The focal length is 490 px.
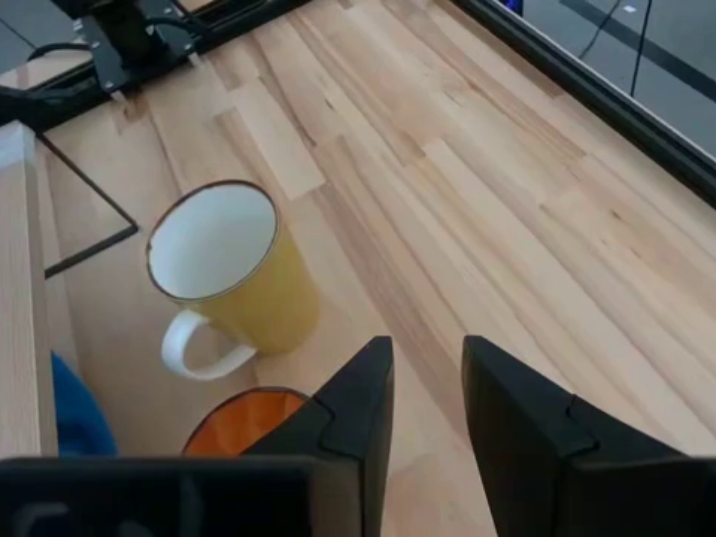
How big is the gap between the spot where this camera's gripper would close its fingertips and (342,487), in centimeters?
6.6

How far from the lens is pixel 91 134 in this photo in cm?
61.9

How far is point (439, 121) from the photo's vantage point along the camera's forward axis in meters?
0.498

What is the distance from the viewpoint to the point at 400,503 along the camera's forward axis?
319 mm

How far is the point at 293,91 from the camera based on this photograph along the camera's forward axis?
57.4cm

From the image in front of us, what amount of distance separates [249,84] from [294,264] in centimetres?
35.6

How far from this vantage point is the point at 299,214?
0.474 m

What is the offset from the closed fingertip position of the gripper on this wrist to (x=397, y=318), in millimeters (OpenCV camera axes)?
(15, 21, 283)

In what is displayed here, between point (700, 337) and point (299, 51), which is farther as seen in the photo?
point (299, 51)

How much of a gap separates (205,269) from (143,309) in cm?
16.5

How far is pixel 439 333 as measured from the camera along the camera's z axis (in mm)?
376

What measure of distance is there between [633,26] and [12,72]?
1.941m

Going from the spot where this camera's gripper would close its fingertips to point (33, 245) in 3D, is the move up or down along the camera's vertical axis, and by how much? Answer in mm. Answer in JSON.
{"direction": "up", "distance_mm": 34}

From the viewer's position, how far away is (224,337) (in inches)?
16.49

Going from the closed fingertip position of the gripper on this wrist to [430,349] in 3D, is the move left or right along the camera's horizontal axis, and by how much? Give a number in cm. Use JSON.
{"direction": "right", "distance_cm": 3.9}

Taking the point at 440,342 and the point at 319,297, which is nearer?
the point at 440,342

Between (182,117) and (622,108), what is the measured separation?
0.488 metres

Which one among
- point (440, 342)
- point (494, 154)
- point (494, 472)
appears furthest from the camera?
point (494, 154)

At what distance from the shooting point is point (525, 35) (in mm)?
519

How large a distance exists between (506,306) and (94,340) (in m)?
0.364

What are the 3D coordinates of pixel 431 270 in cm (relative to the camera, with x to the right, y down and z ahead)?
(6.3, 0.2, 40.7)

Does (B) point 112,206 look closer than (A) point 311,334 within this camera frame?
No

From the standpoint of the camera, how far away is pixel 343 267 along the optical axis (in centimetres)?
42.8

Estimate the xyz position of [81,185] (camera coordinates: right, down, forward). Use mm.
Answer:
(-316, -95, 571)

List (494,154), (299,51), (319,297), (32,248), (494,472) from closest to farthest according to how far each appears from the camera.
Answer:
(494,472), (32,248), (319,297), (494,154), (299,51)

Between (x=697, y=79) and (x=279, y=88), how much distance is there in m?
1.612

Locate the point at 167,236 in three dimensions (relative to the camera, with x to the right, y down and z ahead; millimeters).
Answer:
(-129, -22, 336)
